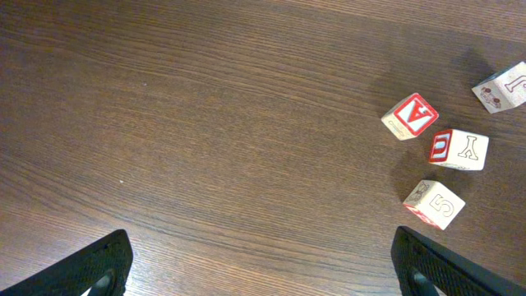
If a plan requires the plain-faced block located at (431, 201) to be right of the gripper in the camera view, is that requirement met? yes
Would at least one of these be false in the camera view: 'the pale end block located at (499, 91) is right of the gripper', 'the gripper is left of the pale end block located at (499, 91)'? no
